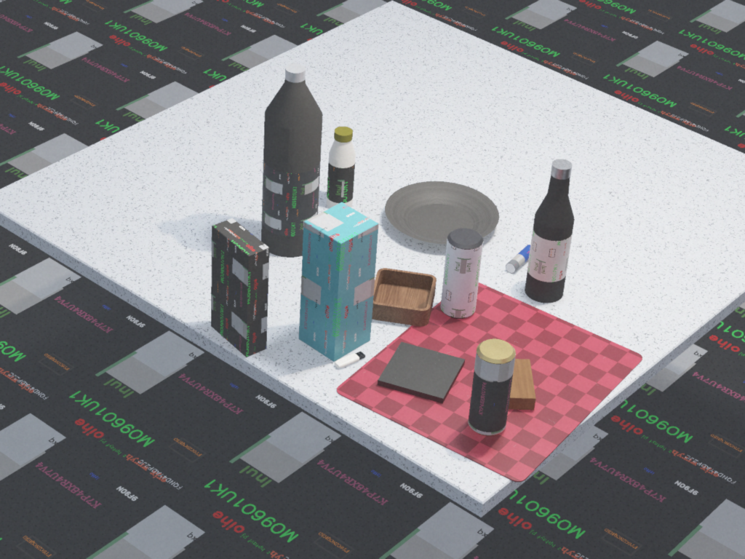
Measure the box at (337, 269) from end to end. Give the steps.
True size: about 22.8 cm
Endpoints: (331, 359), (342, 203)
Size in pixels = sqrt((342 - 331)^2 + (359 - 203)^2) = 156 px
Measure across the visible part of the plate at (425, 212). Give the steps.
True size: about 18.4 cm
Endpoints: (385, 212), (498, 212)
Size in pixels = 498 - 385 = 113 px
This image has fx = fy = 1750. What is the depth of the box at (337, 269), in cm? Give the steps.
Distance from the camera = focal length * true size / size in pixels = 1750 * 22.8 / 156 = 255.8 cm
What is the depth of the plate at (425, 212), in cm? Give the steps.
Distance from the camera = focal length * true size / size in pixels = 1750 * 18.4 / 113 = 285.0 cm
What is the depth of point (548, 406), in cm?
247.8
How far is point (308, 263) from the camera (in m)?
2.48
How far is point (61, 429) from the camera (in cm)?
352.6
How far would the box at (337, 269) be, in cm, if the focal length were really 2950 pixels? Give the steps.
Distance from the camera = focal length * true size / size in pixels = 2950 * 22.8 / 156 = 431.2 cm
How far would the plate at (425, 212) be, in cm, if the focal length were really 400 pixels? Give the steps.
Distance from the camera = focal length * true size / size in pixels = 400 * 18.4 / 113 = 65.1 cm
